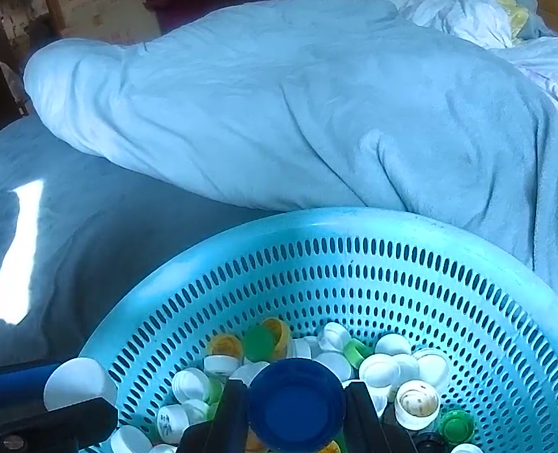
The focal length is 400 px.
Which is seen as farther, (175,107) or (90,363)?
(175,107)

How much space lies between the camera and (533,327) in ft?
0.73

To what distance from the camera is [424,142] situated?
410mm

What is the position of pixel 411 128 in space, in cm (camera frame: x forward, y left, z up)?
(42.6, -14.8, 11.4)

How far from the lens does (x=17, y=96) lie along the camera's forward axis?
2.74 meters

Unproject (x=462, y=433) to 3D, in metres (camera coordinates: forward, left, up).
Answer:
(0.249, -0.140, -0.152)

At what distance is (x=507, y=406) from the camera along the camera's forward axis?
0.24 m

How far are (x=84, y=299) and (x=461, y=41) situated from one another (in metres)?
0.80

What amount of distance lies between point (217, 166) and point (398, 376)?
0.40 m

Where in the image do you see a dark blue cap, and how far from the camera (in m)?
(296, 406), 0.106 m

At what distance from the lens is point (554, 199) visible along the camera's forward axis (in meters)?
0.32

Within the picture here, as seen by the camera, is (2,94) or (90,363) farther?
(2,94)

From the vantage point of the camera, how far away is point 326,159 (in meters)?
0.48

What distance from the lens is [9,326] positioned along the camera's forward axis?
43.4 centimetres

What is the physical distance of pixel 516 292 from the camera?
23.9 centimetres

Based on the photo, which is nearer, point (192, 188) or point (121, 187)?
point (192, 188)

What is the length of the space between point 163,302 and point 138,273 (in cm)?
19.5

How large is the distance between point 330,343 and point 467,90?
1.257 ft
